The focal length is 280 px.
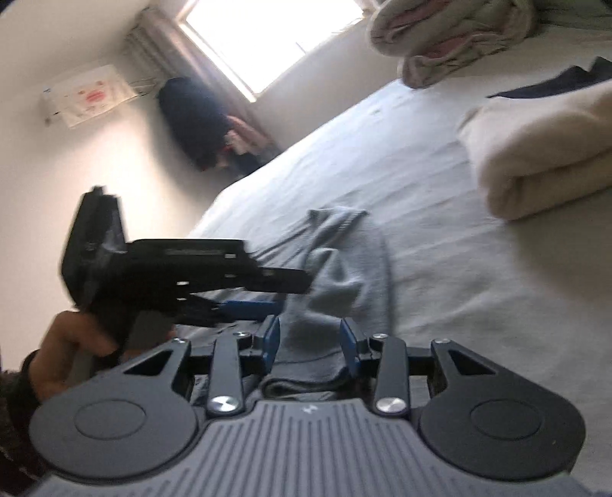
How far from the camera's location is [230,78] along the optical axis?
2.128m

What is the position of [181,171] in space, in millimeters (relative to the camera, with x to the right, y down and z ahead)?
(-1116, -716, 2237)

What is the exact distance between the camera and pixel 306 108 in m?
2.180

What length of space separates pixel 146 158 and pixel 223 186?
31.38 inches

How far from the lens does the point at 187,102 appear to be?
6.619 ft

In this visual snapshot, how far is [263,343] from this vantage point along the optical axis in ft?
0.323

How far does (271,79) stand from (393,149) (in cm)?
229.1

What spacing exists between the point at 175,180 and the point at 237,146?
0.614 meters

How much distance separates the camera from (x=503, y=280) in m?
0.138

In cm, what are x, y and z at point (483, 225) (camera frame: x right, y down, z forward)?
(12.7, -2.0, 17.8)

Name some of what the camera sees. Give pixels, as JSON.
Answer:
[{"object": "window", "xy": [267, 34]}]

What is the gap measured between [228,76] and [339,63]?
0.997m

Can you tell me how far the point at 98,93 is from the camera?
1.591 metres

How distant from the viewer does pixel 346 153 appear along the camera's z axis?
579 millimetres

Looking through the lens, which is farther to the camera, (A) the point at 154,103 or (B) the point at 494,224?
(A) the point at 154,103

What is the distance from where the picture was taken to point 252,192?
1.076 meters

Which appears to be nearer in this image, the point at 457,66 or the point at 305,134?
the point at 457,66

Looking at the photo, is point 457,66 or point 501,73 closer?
point 501,73
